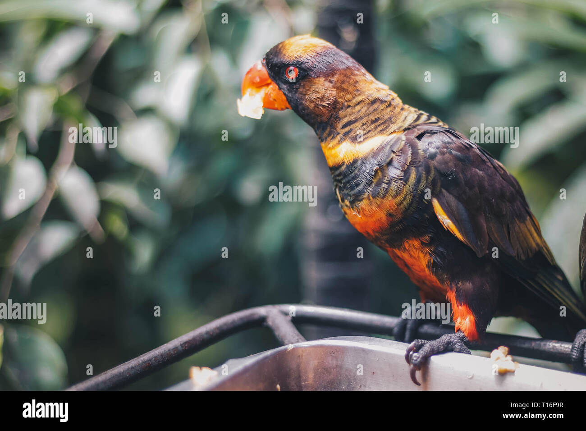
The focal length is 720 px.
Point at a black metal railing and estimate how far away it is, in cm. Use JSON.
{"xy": [292, 336], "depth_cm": 29.5}
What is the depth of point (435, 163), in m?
0.31
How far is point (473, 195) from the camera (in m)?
0.31
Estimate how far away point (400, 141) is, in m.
0.31
